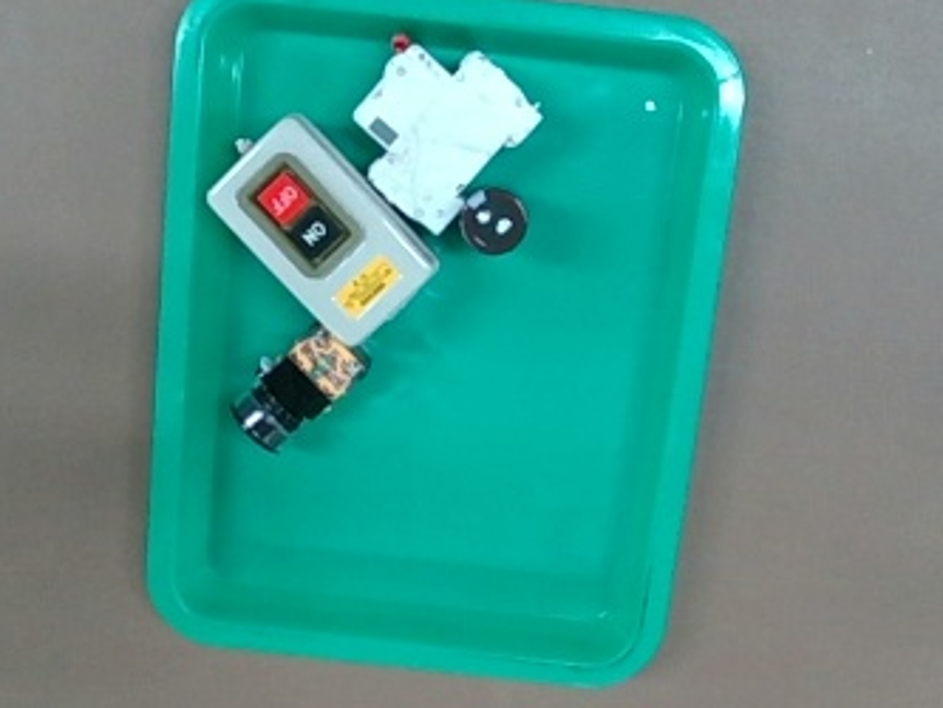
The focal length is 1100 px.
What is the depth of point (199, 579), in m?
0.571
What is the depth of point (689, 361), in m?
0.524
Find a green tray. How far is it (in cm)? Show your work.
Location: (479, 522)
Edges: (162, 299), (706, 359)
Span in the image = √((706 - 162)² + (359 - 299)²) = 547 px
True span ≈ 26.1 cm
Depth = focal length × true span / span in the image = 1100 × 26.1 / 547 = 52.5 cm
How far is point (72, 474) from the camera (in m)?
0.576
